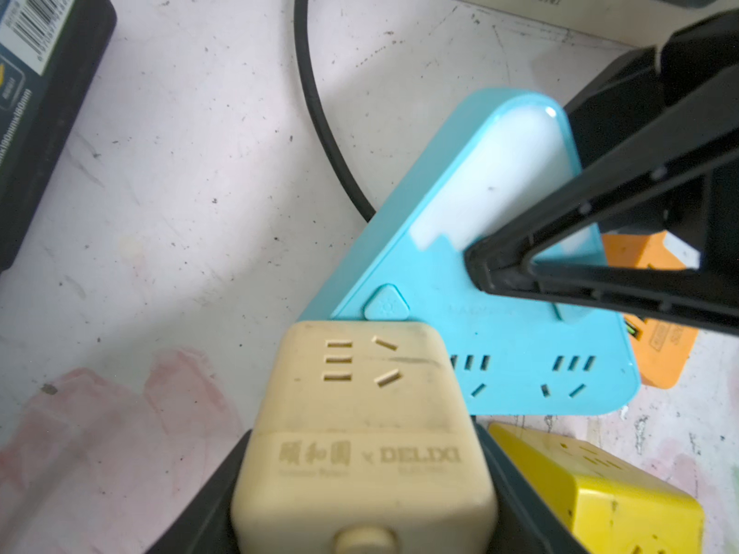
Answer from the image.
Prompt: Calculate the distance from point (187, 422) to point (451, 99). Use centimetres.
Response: 22cm

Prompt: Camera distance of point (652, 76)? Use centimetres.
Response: 11cm

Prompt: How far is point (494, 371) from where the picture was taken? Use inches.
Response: 5in

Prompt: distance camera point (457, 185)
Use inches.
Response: 4in

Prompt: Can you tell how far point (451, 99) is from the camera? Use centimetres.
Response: 19cm

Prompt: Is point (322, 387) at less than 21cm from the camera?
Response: Yes

